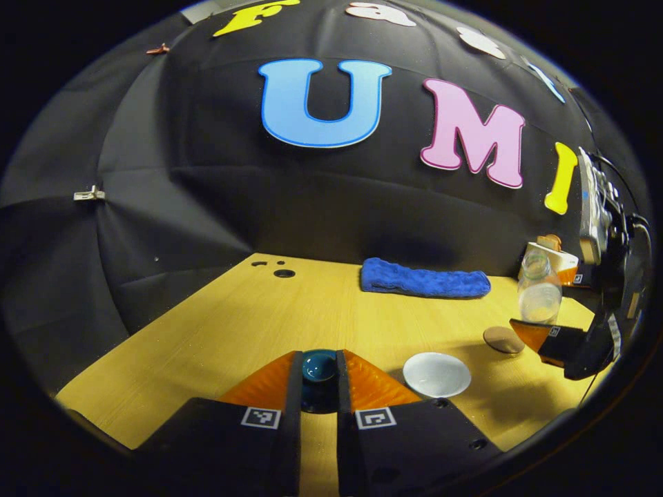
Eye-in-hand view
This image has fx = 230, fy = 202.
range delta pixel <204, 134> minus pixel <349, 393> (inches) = 14.6
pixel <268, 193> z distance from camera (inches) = 21.5
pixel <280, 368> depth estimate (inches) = 4.3
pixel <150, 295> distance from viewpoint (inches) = 19.7
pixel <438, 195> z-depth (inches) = 20.4
